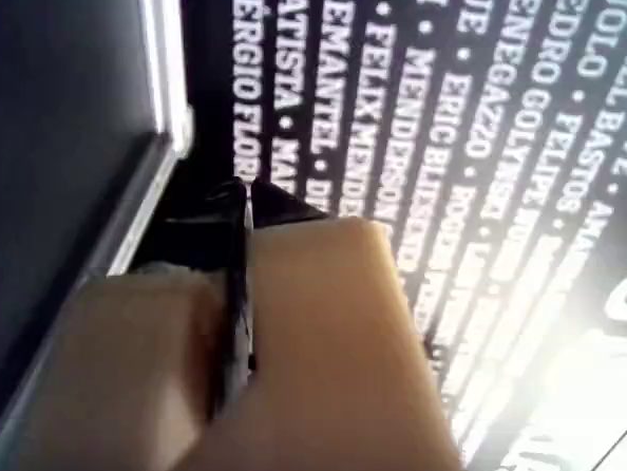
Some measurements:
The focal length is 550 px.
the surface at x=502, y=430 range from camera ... 37 inches
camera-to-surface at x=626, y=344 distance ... 30 inches
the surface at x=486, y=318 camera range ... 31 inches
